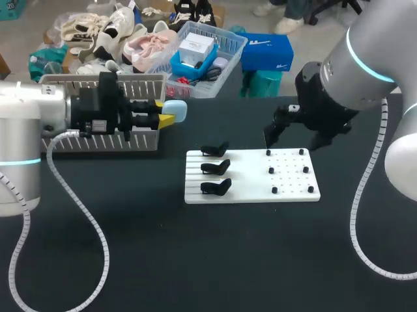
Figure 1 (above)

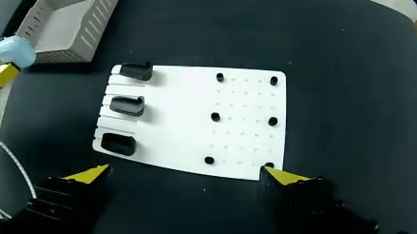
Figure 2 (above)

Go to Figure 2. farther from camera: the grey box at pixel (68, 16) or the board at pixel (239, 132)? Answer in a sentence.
The grey box is deeper.
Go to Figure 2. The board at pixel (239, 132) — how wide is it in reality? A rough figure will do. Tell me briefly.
Probably around 16 centimetres.
